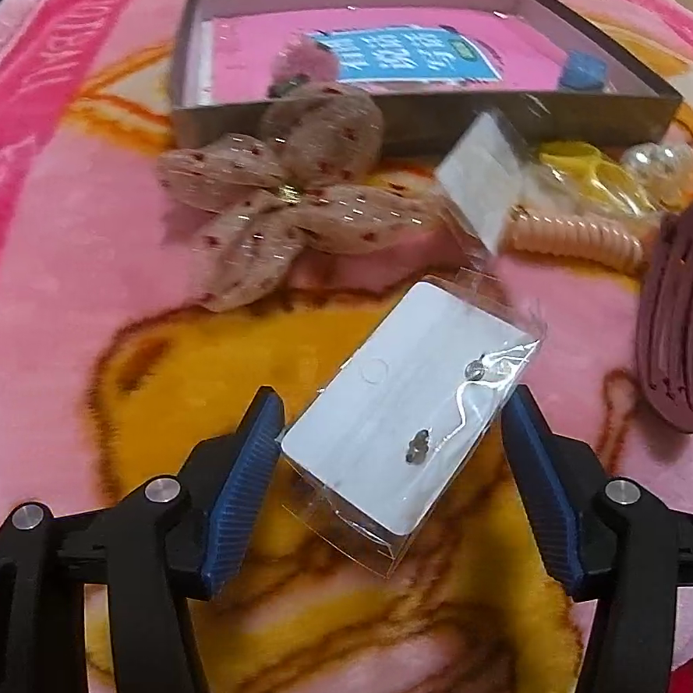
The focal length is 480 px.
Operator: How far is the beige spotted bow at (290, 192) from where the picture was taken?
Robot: It's about 0.183 metres away.
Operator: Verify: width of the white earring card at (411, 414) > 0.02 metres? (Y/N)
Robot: Y
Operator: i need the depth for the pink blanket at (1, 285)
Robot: It's roughly 0.161 metres from the lens.
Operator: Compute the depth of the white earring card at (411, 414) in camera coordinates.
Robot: Maybe 0.112 metres.
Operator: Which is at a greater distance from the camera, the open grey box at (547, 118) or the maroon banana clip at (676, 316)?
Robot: The open grey box lies farther out.
